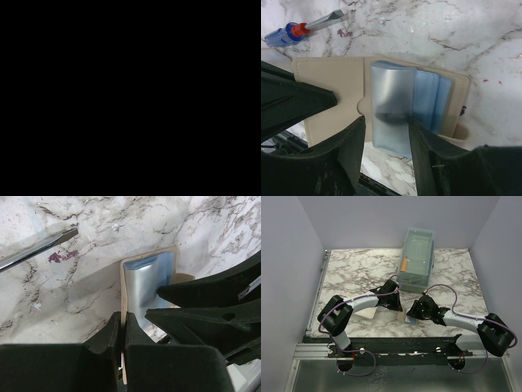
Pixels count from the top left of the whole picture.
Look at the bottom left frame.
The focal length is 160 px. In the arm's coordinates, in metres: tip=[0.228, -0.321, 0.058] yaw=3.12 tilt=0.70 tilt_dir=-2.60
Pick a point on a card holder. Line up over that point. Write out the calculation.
Card holder: at (149, 282)
Going straight down, the gripper lands at: (103, 297)
Error right in the picture ≈ 0.053 m
Error up in the picture ≈ 0.010 m
Picture right, in the arm's axes = (cos(yaw), sin(yaw)) = (cos(3.12), sin(3.12)) = (-1.000, 0.022)
Picture up, in the arm's axes = (-sin(yaw), cos(yaw)) = (-0.022, -1.000)
Move = error right × picture right + error up × picture up = 0.053 × (-1.000, 0.022) + 0.010 × (-0.022, -1.000) = (-0.053, -0.009) m
New position = tip + move = (0.228, -0.321) + (-0.053, -0.009) = (0.175, -0.330) m
Distance to move = √((-0.053)² + (-0.009)²) = 0.054 m
Already lined up (within 0.02 m)? 0.054 ≥ 0.02, so no
